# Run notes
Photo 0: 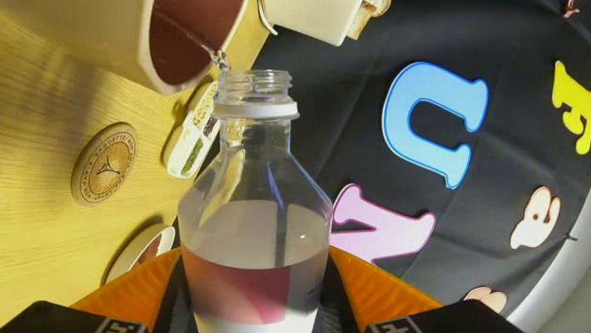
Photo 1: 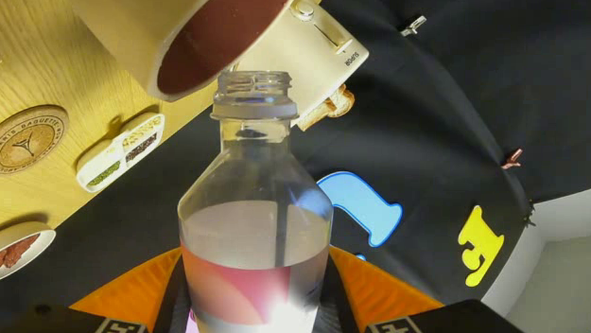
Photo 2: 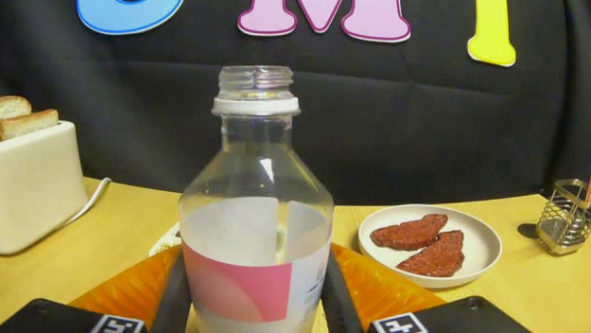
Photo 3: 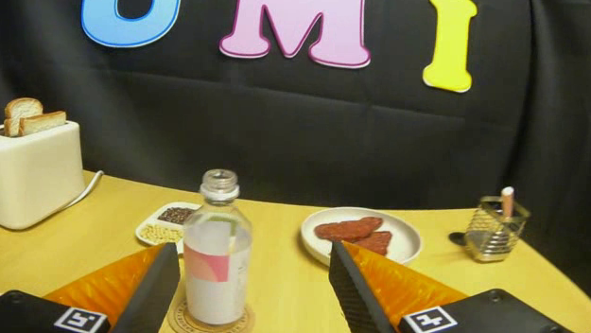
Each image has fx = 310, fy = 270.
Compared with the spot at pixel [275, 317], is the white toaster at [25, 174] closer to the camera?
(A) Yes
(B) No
B
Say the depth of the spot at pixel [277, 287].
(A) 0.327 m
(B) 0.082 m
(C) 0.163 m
A
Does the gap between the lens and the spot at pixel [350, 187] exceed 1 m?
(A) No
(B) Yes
A
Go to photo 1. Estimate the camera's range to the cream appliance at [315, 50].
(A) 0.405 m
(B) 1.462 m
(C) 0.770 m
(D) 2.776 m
A
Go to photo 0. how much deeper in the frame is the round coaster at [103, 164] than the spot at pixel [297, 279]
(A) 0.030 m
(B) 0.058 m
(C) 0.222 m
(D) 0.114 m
D
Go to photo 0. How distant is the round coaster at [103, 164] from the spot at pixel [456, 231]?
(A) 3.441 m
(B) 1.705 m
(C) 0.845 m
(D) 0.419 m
C
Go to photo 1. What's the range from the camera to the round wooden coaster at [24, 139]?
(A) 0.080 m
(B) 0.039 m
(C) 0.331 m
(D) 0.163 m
D
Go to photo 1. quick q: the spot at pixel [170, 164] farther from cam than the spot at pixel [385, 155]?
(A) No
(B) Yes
A
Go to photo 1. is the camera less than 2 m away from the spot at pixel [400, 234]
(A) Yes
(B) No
A
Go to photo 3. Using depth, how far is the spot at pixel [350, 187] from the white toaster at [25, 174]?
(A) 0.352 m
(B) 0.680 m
B
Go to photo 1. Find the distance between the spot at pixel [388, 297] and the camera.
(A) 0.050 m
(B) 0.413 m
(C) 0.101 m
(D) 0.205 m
C
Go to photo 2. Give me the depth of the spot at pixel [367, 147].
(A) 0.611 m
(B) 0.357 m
A
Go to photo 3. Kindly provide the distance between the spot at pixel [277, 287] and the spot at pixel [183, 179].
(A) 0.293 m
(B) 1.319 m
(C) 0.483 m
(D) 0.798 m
C
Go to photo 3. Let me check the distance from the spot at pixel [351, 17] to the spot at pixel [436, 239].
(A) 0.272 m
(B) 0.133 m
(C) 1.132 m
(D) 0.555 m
D
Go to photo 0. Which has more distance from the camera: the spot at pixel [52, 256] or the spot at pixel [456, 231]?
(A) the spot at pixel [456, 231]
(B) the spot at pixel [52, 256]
A
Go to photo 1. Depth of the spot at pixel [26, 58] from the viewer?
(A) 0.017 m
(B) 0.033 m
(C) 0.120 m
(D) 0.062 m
C
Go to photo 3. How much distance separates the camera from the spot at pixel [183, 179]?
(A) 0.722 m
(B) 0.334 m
A
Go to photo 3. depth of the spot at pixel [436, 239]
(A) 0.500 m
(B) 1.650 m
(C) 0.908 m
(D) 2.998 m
A
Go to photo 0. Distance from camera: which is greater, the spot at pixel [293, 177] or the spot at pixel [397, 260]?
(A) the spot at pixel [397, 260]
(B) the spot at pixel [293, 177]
A
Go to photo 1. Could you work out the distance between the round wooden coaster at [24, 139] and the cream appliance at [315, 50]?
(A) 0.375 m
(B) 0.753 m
A
